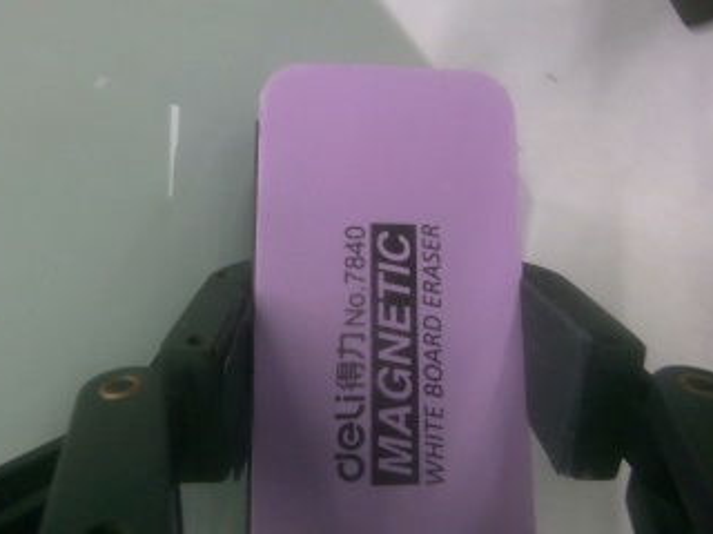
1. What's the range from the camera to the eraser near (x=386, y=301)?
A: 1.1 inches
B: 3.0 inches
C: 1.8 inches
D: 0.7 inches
B
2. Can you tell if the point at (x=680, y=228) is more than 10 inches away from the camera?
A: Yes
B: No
B
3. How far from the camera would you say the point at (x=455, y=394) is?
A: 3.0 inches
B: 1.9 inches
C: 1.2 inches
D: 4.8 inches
A
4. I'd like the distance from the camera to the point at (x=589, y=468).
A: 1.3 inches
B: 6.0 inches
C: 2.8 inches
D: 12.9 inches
C
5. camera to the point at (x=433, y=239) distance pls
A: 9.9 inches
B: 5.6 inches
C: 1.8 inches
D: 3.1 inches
D
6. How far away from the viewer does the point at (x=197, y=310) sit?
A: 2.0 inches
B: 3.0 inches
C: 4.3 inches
B
